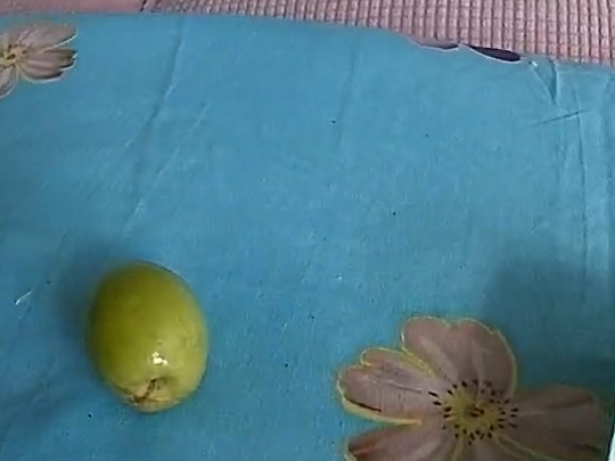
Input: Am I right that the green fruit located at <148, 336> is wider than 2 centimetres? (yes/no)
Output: Yes
